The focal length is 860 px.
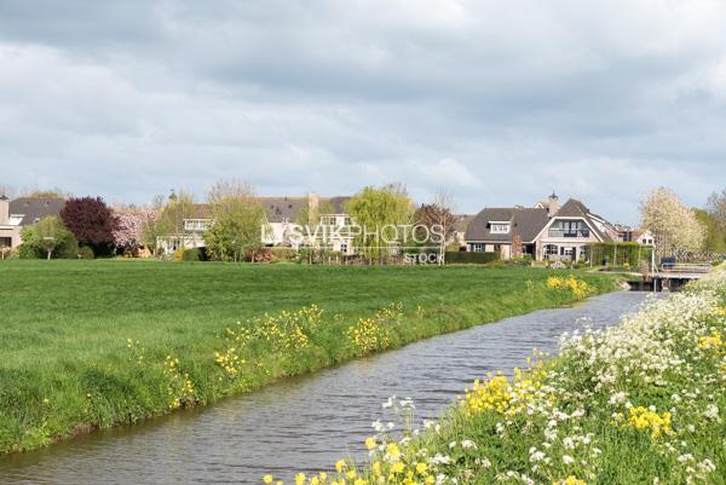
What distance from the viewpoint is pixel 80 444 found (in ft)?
49.9

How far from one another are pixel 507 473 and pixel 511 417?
2.09 metres

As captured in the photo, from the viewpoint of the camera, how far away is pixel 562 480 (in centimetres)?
829

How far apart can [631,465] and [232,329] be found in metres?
16.3

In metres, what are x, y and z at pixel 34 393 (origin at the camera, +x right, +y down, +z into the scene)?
(-5.92, 2.73, 15.52)

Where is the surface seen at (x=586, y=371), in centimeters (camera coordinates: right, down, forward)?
(378, 219, 1459)

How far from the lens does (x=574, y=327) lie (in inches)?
1503

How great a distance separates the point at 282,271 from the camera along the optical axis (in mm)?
71688

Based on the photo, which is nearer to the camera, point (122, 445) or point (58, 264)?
point (122, 445)

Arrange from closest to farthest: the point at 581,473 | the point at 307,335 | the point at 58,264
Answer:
the point at 581,473 → the point at 307,335 → the point at 58,264

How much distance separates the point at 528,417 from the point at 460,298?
33.5 meters

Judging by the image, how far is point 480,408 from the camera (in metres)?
12.6

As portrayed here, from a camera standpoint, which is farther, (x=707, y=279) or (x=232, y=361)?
(x=707, y=279)

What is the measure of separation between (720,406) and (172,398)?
36.1ft

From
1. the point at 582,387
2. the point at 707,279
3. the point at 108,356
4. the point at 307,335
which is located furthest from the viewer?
the point at 707,279

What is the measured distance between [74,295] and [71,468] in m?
25.2

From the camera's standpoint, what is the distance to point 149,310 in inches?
1246

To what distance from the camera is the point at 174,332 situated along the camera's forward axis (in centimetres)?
2394

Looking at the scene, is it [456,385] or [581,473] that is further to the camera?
[456,385]

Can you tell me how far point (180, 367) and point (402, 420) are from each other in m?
5.48

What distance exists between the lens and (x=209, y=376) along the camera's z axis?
786 inches

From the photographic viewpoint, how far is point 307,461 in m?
14.1

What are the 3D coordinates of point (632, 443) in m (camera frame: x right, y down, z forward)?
(3.34, 2.49, 10.68)
